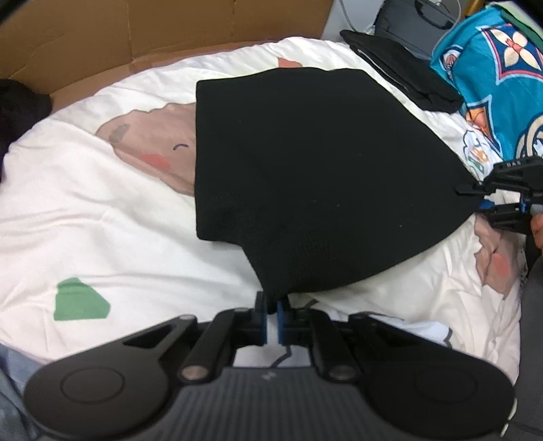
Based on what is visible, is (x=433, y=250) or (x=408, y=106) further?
(x=408, y=106)

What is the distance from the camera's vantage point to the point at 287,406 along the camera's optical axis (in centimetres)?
4.8

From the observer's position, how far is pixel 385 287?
0.669ft

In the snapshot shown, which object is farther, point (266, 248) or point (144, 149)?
point (144, 149)

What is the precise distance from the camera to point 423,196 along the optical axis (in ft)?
0.78

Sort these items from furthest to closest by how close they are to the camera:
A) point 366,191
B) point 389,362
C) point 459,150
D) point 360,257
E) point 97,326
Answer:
1. point 459,150
2. point 366,191
3. point 360,257
4. point 97,326
5. point 389,362

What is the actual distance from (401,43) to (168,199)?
1.12 metres

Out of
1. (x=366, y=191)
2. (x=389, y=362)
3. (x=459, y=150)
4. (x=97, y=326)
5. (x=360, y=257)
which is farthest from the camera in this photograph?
(x=459, y=150)

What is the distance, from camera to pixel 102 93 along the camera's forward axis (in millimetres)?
262

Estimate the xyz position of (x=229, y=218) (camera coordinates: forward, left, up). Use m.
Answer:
(0.180, 0.029, 0.015)

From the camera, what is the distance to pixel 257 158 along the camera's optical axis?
0.21 m

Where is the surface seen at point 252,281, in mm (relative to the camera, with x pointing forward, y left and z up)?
(185, 13, -31)

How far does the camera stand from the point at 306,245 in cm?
17.8

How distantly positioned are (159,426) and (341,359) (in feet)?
0.17

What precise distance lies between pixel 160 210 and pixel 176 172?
0.04 metres

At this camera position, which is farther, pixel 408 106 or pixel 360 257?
pixel 408 106

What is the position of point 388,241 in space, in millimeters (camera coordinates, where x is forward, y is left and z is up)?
(209, -106, -2)

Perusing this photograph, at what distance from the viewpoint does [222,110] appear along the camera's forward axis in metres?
0.23

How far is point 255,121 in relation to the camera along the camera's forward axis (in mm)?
231

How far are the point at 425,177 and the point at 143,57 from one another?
0.53 m

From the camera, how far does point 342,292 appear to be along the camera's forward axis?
193mm

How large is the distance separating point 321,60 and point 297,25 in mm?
162

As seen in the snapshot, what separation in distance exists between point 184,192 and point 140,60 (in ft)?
1.25
